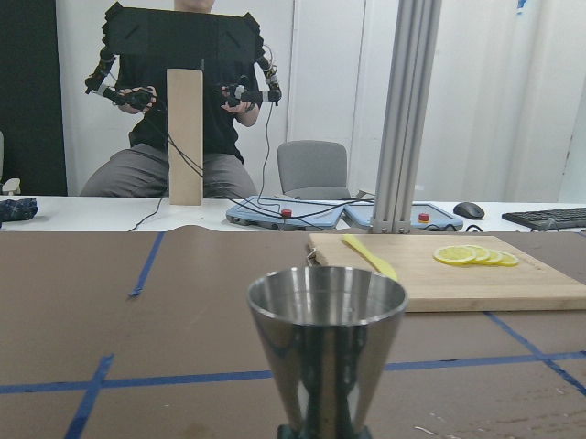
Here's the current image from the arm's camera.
Judging by depth only, is the spot at (43, 207) nearer to the viewer than the spot at (528, 55)? Answer: Yes.
So how far away from us is the spot at (343, 271) in this picture? Roughly is fine. Don't use digits. Answer: Sixteen centimetres.
Order the spot at (252, 293) and the spot at (336, 37) by distance to the camera: which is closest? Answer: The spot at (252, 293).
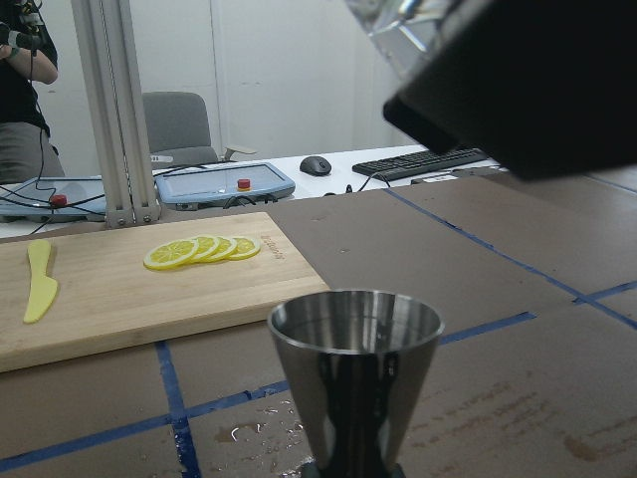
Judging by depth only, is the spot at (295, 238) nearer to the viewer than the spot at (277, 420)? Answer: No.
So how far away from us is the spot at (312, 58) in this picture? Roughly is fine. Don't use digits. Answer: Two hundred sixty-one centimetres.
Order the spot at (596, 291) and the spot at (518, 401) by distance to the camera: which is closest? Answer: The spot at (518, 401).
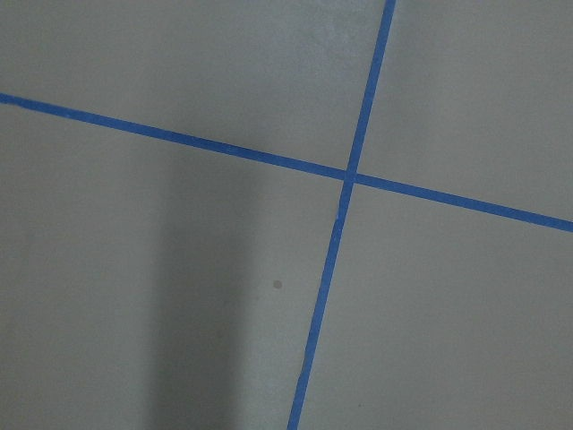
So how far away from us is the spot at (420, 371) in this picture? Roughly is fine. Don't use digits. Answer: Forty-one centimetres.
